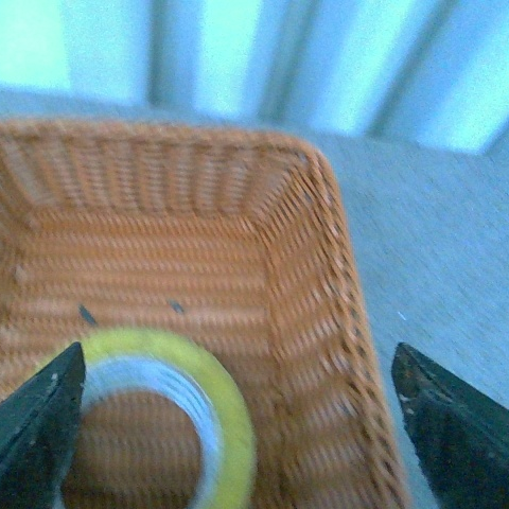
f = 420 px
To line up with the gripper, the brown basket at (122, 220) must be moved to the right in this image.
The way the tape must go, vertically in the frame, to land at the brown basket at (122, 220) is up.
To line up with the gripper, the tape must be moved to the right in this image.
